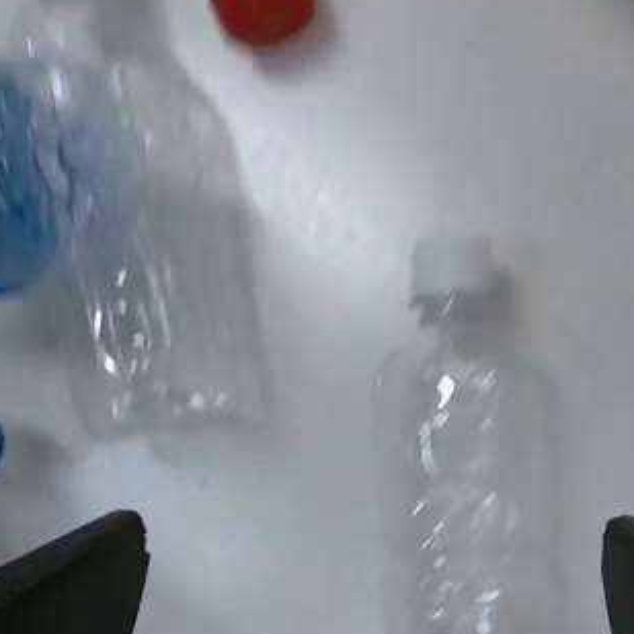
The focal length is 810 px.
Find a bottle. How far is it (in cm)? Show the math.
Position in the image: (462, 419)
Endpoints: (386, 533), (554, 527)
Span in the image = √((554 − 386)² + (533 − 527)²) = 168 px
Real span ≈ 7.0 cm
Distance = focal length × real span ÷ span in the image = 810 × 7.0 ÷ 168 = 33.8 cm
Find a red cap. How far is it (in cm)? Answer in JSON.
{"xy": [263, 3], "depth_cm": 30.6}
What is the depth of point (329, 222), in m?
0.34
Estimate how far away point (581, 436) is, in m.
0.33
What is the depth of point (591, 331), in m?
0.32
